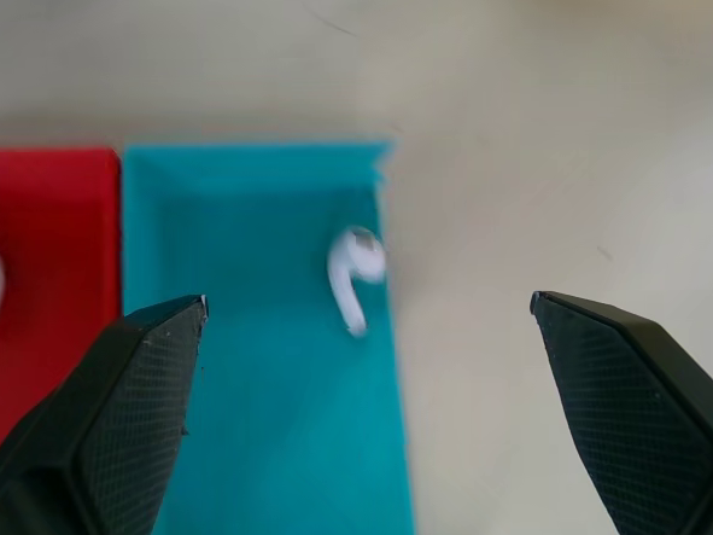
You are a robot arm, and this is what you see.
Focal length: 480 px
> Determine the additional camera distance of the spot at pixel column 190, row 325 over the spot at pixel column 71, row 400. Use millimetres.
by 32 millimeters
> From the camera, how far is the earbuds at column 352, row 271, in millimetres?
It's roughly 154 millimeters from the lens.
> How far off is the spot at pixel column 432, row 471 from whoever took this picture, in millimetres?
I'd estimate 148 millimeters.
